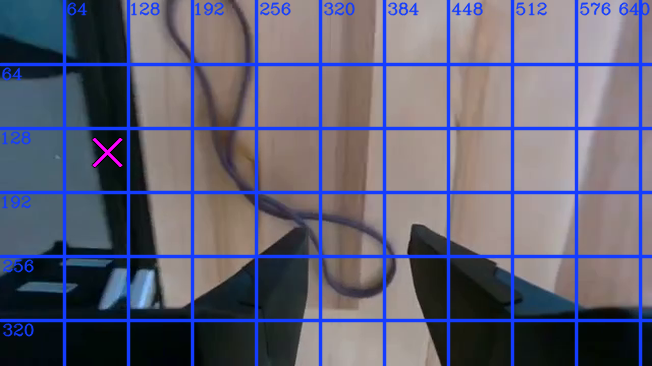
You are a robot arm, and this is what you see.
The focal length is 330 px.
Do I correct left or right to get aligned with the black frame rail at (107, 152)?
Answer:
left
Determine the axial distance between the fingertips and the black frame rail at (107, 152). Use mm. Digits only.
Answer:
36
